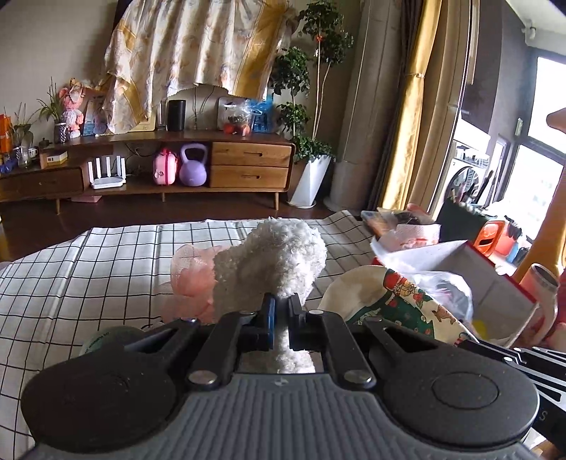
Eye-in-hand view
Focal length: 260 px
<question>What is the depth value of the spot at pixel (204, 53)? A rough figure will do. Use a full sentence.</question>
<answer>Looking through the camera, the spot at pixel (204, 53) is about 4 ft away.</answer>
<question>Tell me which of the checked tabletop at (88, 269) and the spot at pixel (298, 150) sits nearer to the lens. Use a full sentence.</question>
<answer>From the camera's viewpoint, the closer of the checked tabletop at (88, 269) and the spot at pixel (298, 150) is the checked tabletop at (88, 269).</answer>
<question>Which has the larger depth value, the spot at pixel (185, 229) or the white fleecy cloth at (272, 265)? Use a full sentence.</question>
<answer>Comparing how far the spot at pixel (185, 229) and the white fleecy cloth at (272, 265) are from the camera, the farther is the spot at pixel (185, 229).</answer>
